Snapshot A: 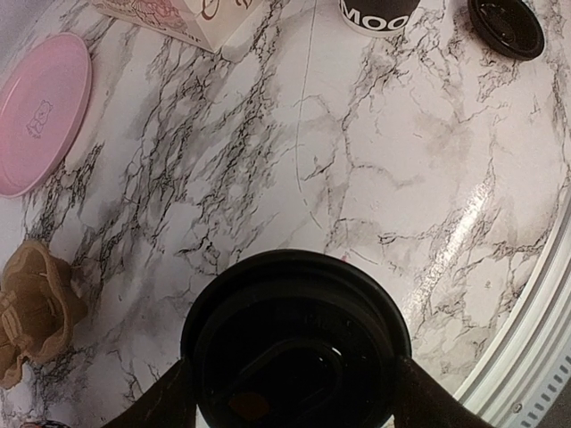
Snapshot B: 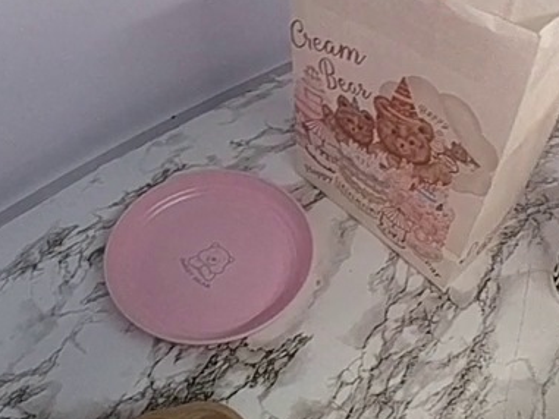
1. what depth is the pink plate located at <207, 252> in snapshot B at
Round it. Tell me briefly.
Estimated at 48 centimetres.
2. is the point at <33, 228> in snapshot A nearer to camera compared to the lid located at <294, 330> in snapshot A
No
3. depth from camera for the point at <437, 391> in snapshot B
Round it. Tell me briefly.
39 centimetres, roughly.
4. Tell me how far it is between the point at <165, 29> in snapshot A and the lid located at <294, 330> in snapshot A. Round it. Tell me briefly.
Around 28 centimetres, point to point.
